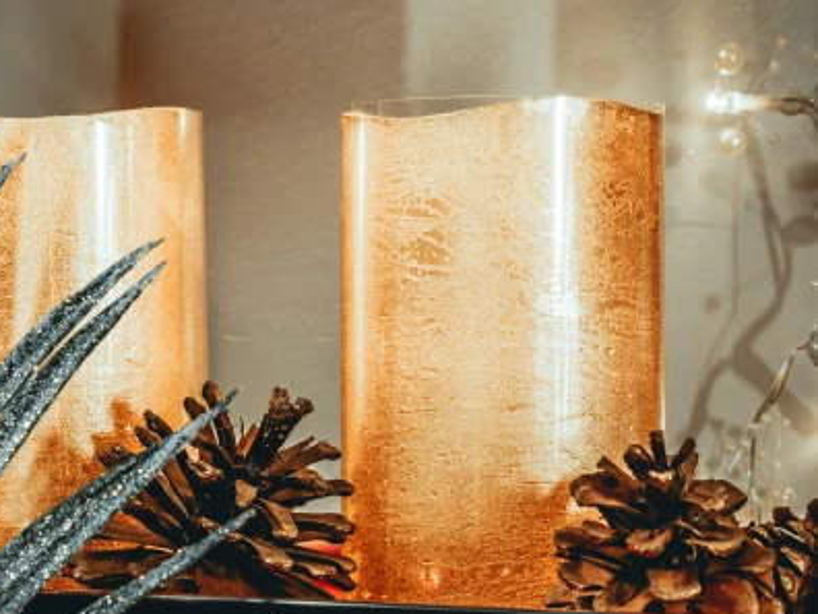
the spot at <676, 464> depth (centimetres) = 55.3
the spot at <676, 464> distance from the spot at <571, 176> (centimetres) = 7.5
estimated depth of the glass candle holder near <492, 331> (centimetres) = 57.3
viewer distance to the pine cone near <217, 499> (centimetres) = 56.5
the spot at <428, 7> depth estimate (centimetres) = 71.0
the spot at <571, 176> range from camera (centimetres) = 57.0
